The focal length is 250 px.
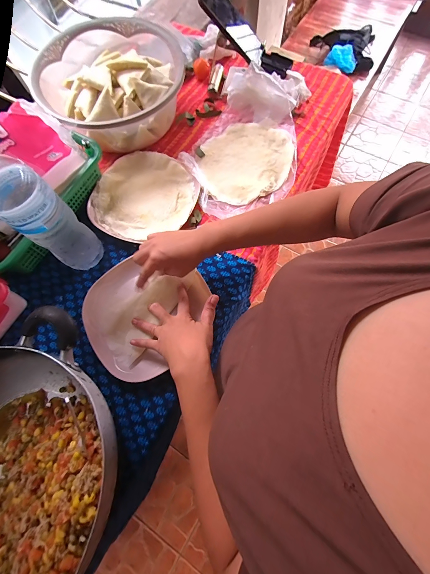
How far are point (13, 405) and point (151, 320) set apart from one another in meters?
0.245

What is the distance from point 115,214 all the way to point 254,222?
0.315 metres

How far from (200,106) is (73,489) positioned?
30.28 inches

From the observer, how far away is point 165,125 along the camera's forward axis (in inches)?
22.04

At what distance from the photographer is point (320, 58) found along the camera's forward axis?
138.6cm

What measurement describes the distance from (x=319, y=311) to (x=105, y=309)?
378mm

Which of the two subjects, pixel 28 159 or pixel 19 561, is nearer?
pixel 19 561

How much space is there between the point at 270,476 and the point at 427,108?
8.093ft

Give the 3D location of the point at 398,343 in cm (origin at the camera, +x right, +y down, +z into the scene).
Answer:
(11.5, 3.5, 15.8)

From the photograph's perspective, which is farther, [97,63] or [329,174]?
[329,174]

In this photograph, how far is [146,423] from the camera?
39.6 cm

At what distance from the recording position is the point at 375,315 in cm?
17.7

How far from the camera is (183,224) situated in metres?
0.490

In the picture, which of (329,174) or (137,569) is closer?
(329,174)

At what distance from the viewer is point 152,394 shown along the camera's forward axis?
16.02 inches

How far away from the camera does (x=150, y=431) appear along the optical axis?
1.290 feet

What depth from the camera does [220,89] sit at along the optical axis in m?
0.653

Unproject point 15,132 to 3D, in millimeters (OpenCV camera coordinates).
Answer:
(-311, -240, 394)

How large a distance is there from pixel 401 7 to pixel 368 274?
2293 mm

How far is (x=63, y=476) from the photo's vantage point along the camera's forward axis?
31.8 centimetres

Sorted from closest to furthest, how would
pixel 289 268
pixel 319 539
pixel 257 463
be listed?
pixel 319 539
pixel 257 463
pixel 289 268

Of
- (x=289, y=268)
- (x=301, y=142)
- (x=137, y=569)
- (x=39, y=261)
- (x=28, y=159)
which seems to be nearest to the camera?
(x=289, y=268)

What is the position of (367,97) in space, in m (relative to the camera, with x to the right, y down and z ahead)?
(1.066, -1.324, 1.769)
